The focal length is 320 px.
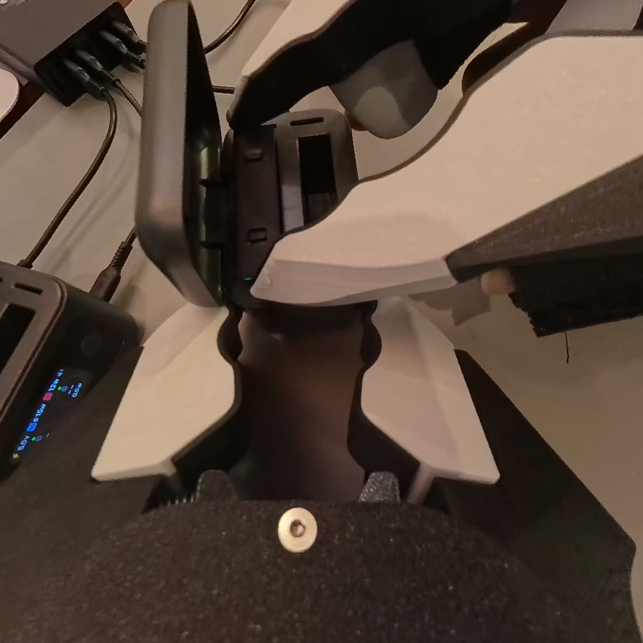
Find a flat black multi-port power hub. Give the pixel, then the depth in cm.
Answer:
[40,29], 17.9 cm

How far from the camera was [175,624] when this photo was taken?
0.134 ft

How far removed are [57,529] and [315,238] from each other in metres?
0.070

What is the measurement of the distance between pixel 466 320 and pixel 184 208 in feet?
0.416

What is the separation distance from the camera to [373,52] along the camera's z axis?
0.286 ft

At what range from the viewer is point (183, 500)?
66 mm

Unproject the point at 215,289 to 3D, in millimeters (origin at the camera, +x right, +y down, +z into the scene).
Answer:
(-32, -10, 93)

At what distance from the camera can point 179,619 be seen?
41 millimetres

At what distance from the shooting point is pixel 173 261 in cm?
6.6

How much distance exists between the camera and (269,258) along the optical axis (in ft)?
0.263

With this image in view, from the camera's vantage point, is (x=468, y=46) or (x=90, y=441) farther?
(x=468, y=46)

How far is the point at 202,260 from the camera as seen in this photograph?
8.0cm

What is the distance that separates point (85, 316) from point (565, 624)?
145mm

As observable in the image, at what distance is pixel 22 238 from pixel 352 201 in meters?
0.205

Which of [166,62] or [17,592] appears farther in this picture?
[166,62]

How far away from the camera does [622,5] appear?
6.2 centimetres

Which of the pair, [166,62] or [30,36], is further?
[30,36]

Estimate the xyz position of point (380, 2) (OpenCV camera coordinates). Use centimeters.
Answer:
(1.4, -7.8, 7.5)
